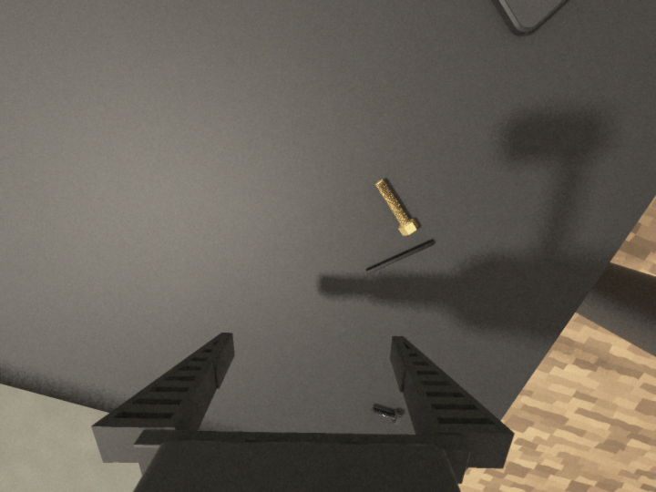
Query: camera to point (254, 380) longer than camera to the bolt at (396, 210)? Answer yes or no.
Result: Yes
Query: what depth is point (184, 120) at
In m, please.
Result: About 0.200 m
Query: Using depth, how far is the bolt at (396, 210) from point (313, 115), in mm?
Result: About 95 mm
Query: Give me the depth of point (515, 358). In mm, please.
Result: About 260 mm
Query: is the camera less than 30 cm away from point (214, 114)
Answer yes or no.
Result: Yes
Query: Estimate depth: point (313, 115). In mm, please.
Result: About 201 mm
